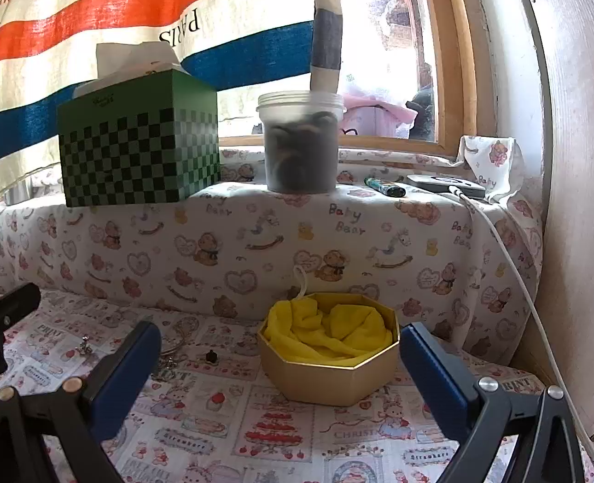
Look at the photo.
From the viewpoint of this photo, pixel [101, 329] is 26 cm away.
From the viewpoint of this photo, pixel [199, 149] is 30 cm away.
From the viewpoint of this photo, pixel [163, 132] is 23 cm away.
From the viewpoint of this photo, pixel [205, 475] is 13 cm away.
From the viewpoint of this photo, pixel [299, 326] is 26 cm away.
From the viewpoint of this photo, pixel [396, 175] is 35 cm away.
